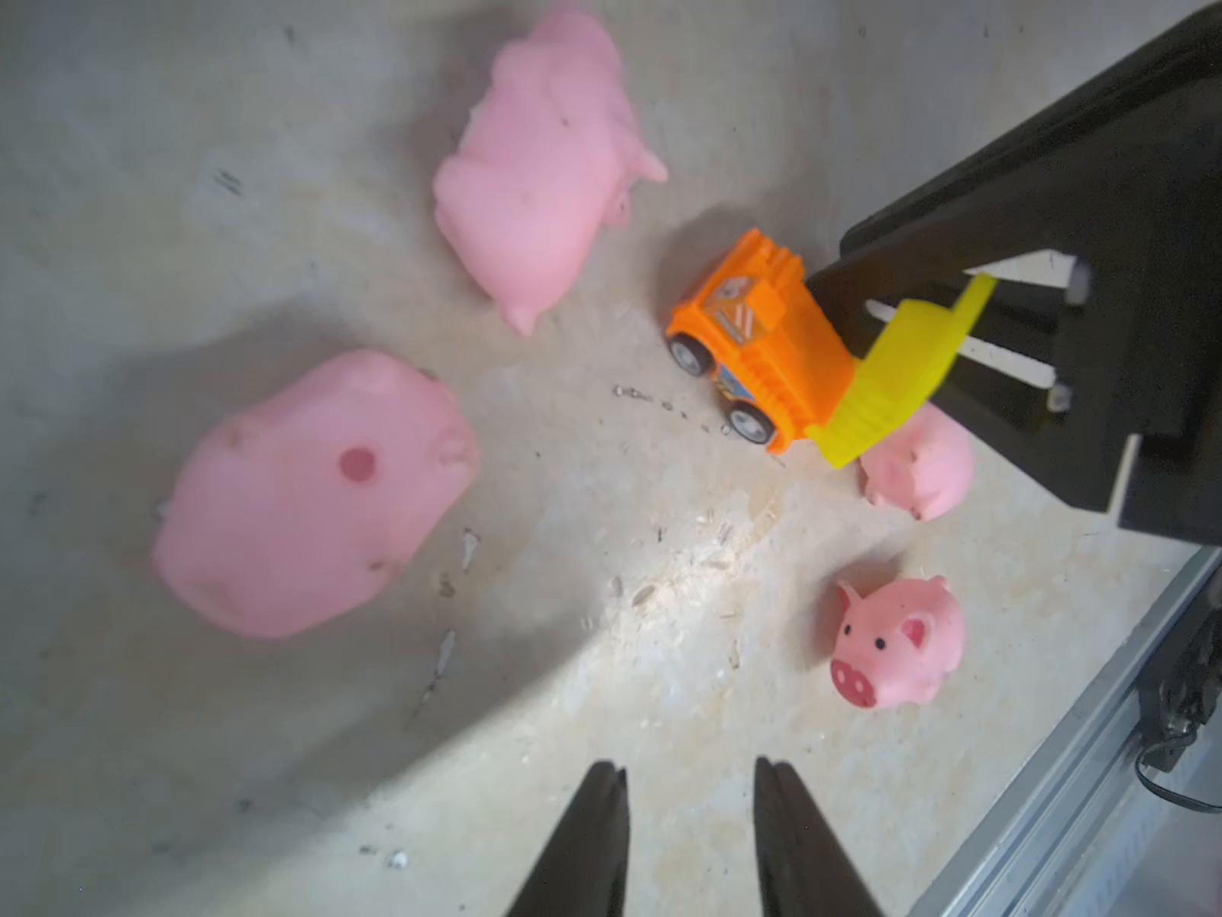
Would shifting the orange truck a little to the left in the picture bring it closer to the pig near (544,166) there? -> yes
With x increasing toward the image's left edge, which of the pig or the orange truck has the larger x? -> the pig
Turn the image a quarter turn anticlockwise: which of the pig or the orange truck is then nearer the right-hand edge? -> the orange truck
